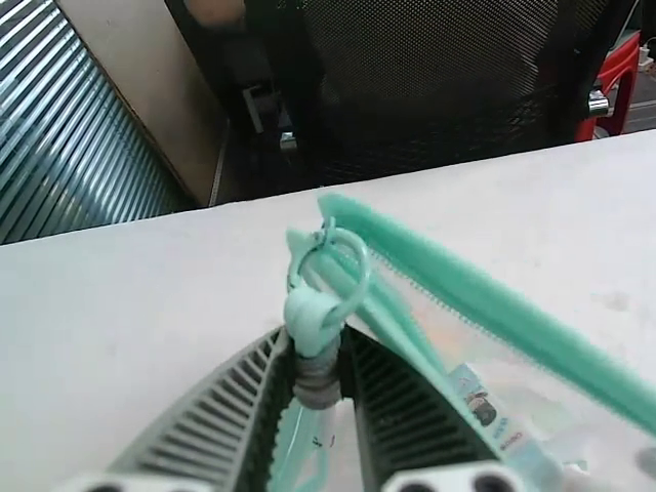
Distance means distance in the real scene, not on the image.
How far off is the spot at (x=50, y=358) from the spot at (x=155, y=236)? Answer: 5.7 inches
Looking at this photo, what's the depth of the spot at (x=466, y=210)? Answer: 16.5 inches
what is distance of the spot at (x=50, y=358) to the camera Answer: 15.4 inches
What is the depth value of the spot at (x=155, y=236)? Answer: 18.7 inches
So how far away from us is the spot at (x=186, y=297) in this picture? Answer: 16.2 inches
